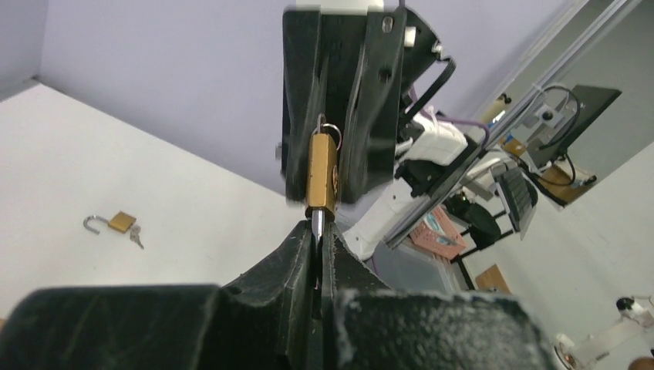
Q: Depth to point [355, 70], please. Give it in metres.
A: 0.203 m.
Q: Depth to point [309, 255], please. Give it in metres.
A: 0.109 m.
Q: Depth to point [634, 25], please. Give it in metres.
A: 2.594 m.
